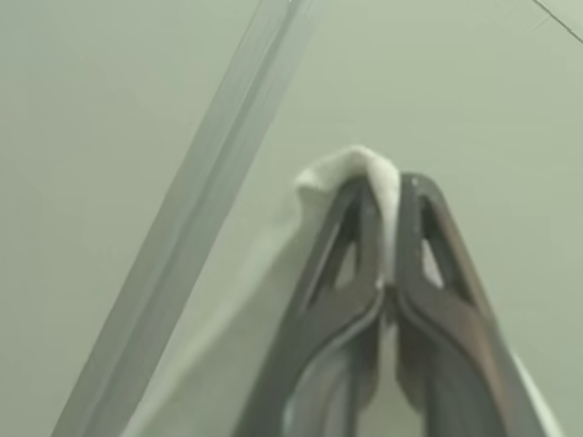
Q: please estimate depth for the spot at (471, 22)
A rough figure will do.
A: 76 cm
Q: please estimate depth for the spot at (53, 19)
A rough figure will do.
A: 59 cm
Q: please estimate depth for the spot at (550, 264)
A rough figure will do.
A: 89 cm
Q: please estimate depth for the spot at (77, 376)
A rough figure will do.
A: 66 cm
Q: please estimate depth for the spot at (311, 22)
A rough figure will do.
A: 68 cm
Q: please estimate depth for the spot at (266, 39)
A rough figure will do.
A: 67 cm
